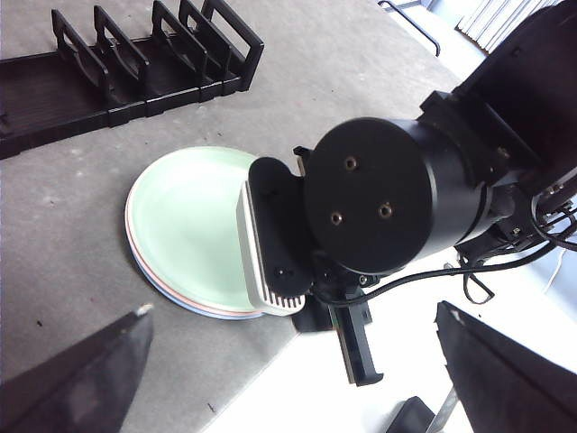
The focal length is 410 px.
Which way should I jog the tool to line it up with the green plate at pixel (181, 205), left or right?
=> left
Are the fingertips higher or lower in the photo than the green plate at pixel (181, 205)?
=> lower
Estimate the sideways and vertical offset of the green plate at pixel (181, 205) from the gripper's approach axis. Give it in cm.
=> left: 12.6, down: 7.4
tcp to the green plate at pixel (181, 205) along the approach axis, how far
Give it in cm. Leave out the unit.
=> 32.1
